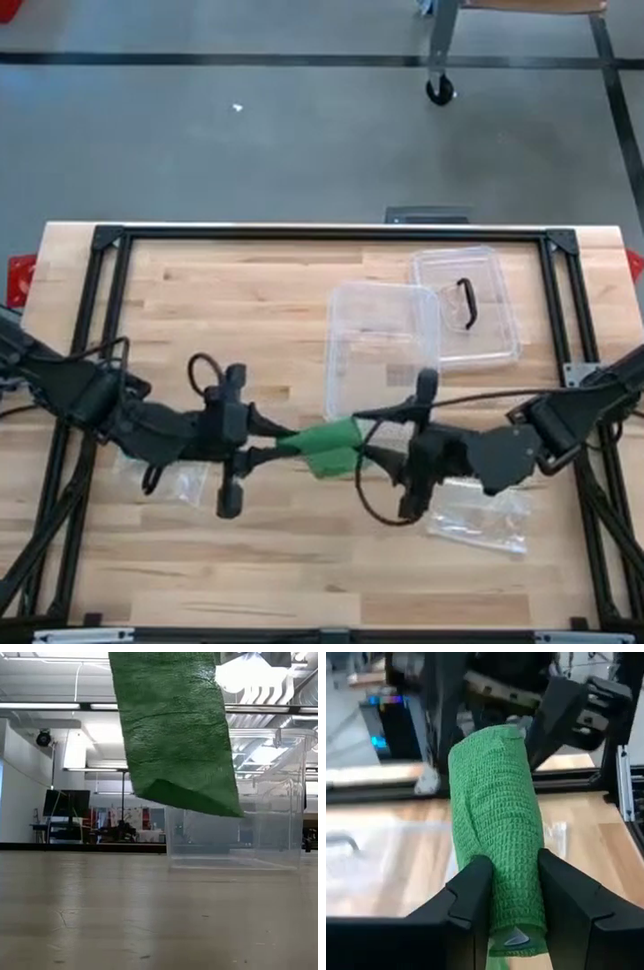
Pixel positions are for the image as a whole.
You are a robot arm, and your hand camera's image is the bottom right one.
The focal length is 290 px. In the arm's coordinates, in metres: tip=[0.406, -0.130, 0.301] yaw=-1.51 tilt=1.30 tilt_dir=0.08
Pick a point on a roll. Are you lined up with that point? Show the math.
Roll: at (495, 802)
Spot straight below the gripper: (509, 863)
Error right in the picture: about -0.004 m
Error up in the picture: about 0.019 m
Picture right, in the arm's axes = (cos(yaw), sin(yaw)) = (cos(-1.51), sin(-1.51)) = (0.061, -0.998)
Picture up, in the arm's axes = (-sin(yaw), cos(yaw)) = (0.998, 0.061)
Move = error right * picture right + error up * picture up = -0.004 * (0.061, -0.998) + 0.019 * (0.998, 0.061) = (0.019, 0.005) m
New position = tip + move = (0.406, -0.130) + (0.019, 0.005) = (0.425, -0.125) m
Length of the move = sqrt(0.019^2 + 0.005^2) = 0.01965 m
Lined up (within 0.02 m)? 0.01965 < 0.02, so yes
